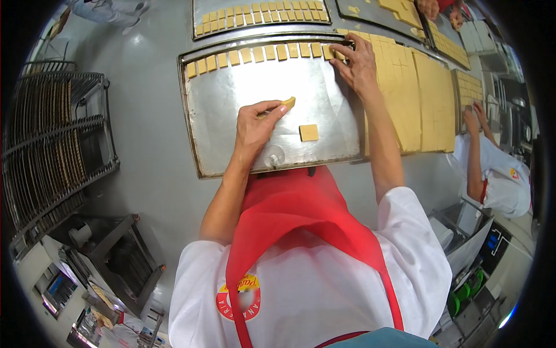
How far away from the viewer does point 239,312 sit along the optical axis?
16.5 centimetres

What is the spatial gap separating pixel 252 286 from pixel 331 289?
0.314 ft

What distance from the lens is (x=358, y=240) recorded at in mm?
229

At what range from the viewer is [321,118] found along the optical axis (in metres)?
0.41

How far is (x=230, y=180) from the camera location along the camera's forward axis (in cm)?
33.7

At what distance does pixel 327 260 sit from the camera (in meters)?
0.21

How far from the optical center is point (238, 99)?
37.6cm

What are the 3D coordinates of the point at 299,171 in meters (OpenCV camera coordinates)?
(0.091, -0.027, 0.577)

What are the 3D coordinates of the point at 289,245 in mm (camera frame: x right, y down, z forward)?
(26, 96, 248)

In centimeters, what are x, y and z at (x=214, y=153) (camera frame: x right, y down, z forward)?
(-14.3, -6.5, 42.2)

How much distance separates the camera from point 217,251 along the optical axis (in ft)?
0.95

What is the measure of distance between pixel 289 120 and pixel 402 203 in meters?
0.30

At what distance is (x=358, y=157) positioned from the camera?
443mm

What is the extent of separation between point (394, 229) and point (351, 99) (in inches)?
13.04

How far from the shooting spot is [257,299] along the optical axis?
0.18m
